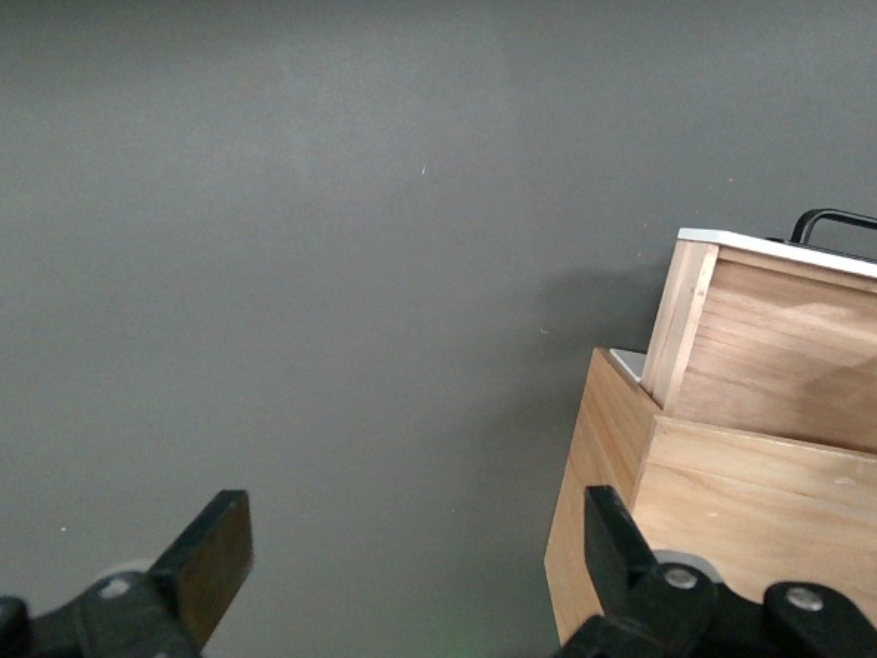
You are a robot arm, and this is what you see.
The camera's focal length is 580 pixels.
Q1. The open drawer located at (791, 362), relative to the gripper: left side or right side?
Options: right | left
A1. right

Q2. What is the depth gap between the gripper fingertips and the open drawer located at (791, 362), along the approach direction only?
Options: 0.519 metres | 0.302 metres
A2. 0.302 metres

